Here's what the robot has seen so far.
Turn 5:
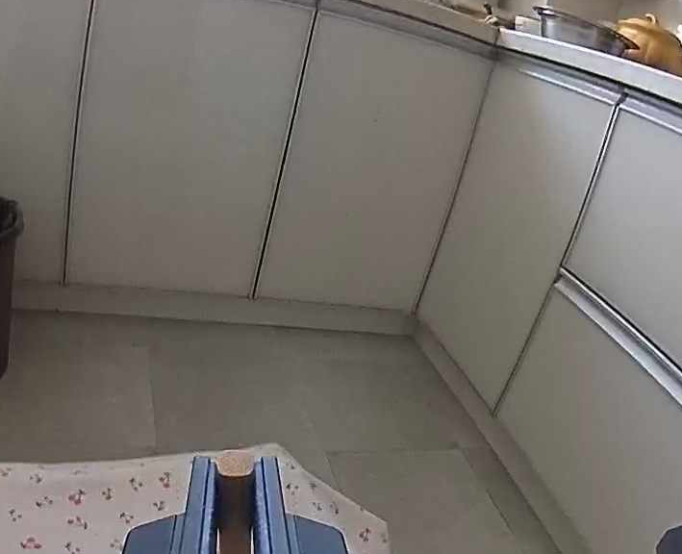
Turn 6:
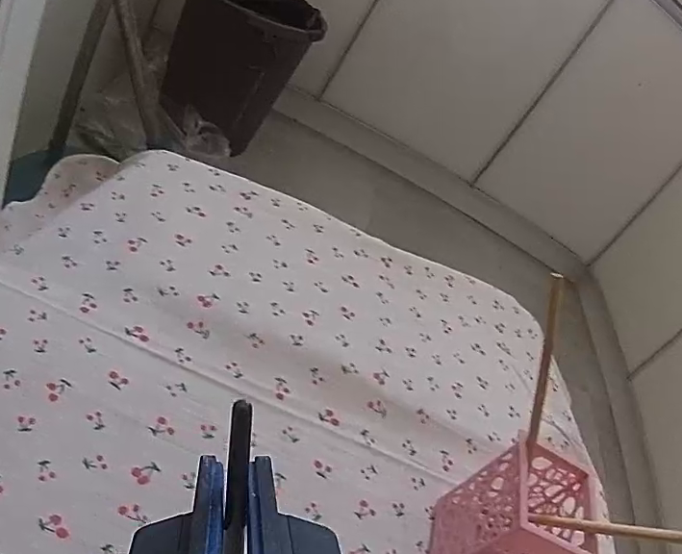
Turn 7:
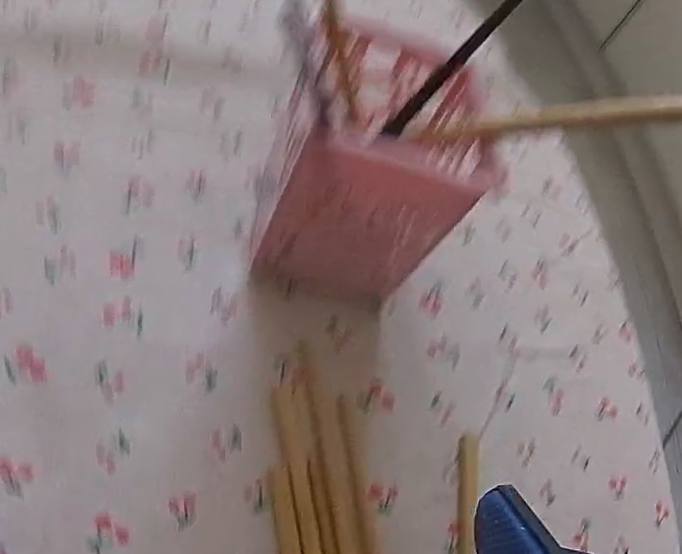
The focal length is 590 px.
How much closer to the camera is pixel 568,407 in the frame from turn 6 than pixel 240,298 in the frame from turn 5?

66.5 centimeters

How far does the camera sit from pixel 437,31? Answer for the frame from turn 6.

approximately 113.4 centimeters

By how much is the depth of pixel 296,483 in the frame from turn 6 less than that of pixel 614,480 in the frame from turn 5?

43.7 centimeters

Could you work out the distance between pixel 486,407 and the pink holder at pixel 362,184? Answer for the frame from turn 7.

approximately 14.4 centimeters

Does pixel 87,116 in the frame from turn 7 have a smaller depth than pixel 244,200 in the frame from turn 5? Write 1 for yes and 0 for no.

1

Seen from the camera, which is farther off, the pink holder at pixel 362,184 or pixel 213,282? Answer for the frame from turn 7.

pixel 213,282

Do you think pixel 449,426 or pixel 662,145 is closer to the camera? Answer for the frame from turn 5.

pixel 662,145

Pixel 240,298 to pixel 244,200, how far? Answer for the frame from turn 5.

approximately 22.8 centimeters

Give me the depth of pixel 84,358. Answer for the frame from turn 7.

approximately 22.7 centimeters

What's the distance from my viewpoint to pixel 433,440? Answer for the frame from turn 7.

approximately 27.0 centimeters

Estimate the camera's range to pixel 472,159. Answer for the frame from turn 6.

approximately 132.1 centimeters

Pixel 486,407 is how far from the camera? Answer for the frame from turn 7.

approximately 29.0 centimeters

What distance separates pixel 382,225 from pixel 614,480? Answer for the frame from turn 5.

approximately 71.4 centimeters

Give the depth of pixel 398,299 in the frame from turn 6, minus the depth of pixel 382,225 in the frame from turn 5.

-72.1 centimeters

